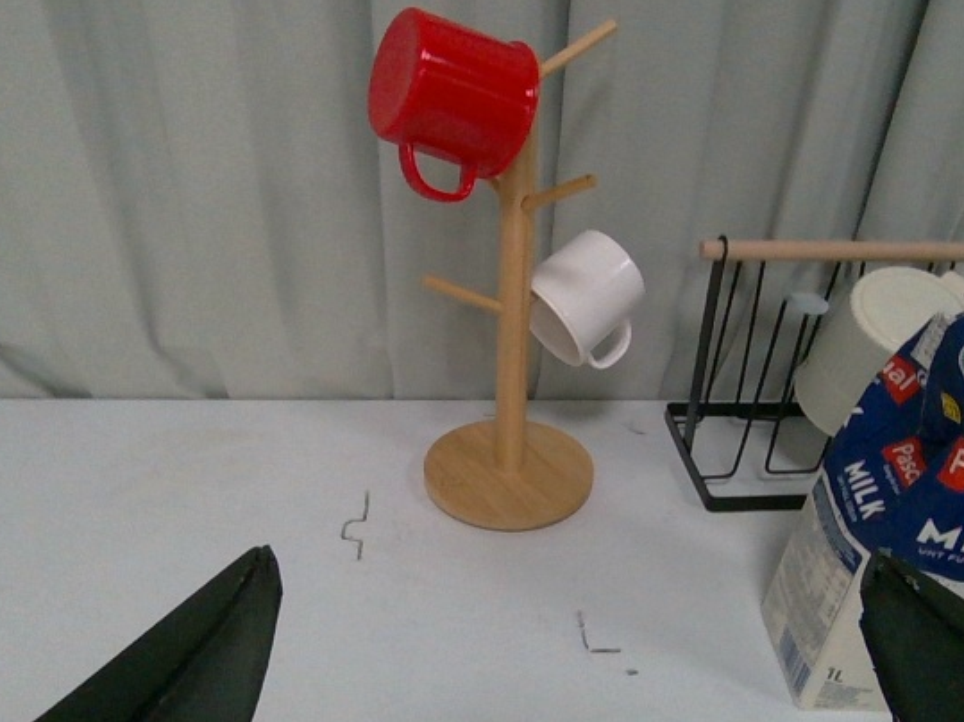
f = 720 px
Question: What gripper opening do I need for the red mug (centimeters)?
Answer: Roughly 8.5 cm

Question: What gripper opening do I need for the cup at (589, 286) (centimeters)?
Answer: Roughly 8.5 cm

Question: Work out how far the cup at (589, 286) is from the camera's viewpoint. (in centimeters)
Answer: Roughly 46.4 cm

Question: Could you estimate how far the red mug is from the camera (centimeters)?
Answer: Roughly 34.9 cm

